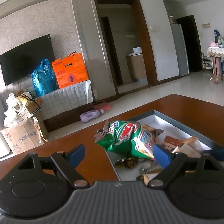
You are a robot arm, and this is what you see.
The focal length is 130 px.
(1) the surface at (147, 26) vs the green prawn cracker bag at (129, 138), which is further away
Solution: Looks like the surface at (147, 26).
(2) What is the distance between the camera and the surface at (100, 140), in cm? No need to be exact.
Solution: 25cm or so.
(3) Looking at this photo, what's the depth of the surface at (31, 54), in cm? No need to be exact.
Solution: Approximately 153cm.
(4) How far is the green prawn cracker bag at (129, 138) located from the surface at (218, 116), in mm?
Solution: approx 300mm
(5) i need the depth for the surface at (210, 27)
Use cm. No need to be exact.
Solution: Depth: 256cm.
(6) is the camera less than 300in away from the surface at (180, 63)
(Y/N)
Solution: Y.
